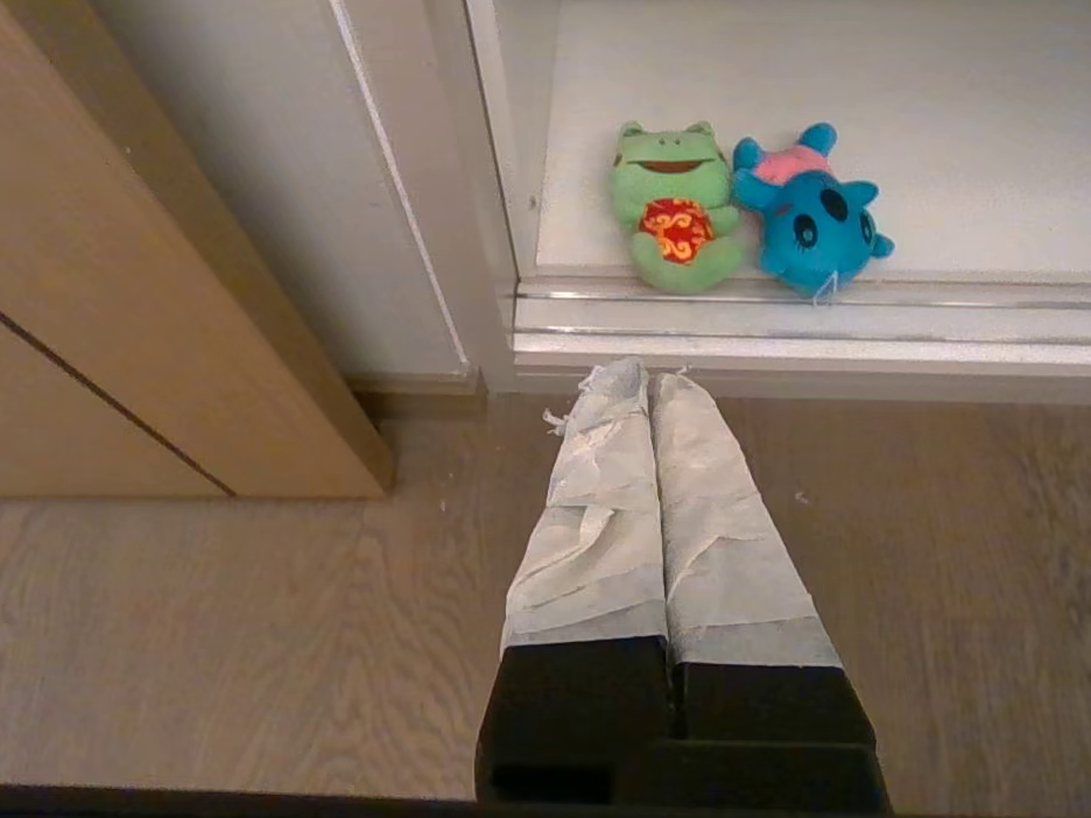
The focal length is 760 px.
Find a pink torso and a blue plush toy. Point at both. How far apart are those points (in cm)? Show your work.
Pink torso: at (799, 160), depth ≈ 72.4 cm
Blue plush toy: at (825, 241), depth ≈ 67.3 cm
Gap in the image plane ≈ 9.0 cm
Depth gap = 72.4 - 67.3 = 5.1 cm
Total distance = sqrt(gap in the image plane^2 + depth gap^2) = sqrt(9.0^2 + 5.1^2) = 10.3 cm
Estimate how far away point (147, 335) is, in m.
0.46
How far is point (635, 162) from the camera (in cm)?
72.5
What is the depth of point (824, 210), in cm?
67.3
